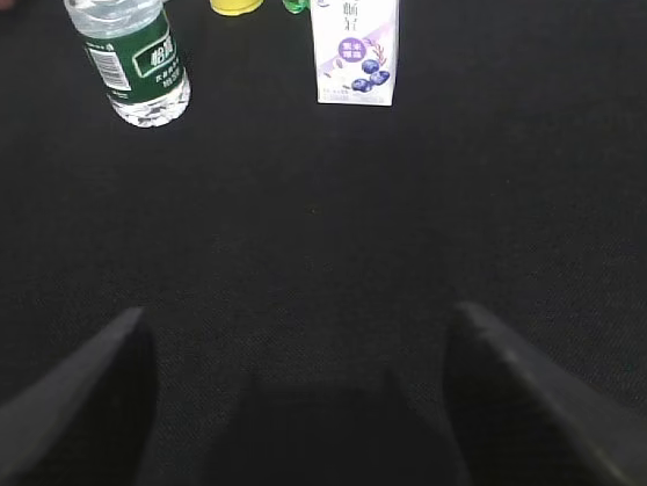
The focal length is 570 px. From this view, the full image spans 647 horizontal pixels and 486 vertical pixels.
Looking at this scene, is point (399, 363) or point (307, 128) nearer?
point (399, 363)

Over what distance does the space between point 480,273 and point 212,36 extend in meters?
0.285

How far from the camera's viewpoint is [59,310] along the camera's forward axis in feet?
0.976

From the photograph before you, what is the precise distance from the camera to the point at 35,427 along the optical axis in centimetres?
7.7

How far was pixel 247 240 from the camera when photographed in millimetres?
317

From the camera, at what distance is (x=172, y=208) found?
0.336 metres

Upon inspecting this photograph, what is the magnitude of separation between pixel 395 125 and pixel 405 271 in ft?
0.370

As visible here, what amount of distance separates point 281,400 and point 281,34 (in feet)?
0.965

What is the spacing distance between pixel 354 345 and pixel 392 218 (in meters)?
0.080

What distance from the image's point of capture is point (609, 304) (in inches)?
11.01

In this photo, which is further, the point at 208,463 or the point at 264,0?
the point at 264,0

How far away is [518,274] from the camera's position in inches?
11.50

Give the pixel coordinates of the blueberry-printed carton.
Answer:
(357, 35)

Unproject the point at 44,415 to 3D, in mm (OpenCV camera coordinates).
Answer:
(-39, 24, 79)

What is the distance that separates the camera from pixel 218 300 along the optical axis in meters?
0.294

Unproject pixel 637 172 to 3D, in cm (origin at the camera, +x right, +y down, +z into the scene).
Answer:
(17.7, -4.0, 32.8)

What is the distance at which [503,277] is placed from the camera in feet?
0.957
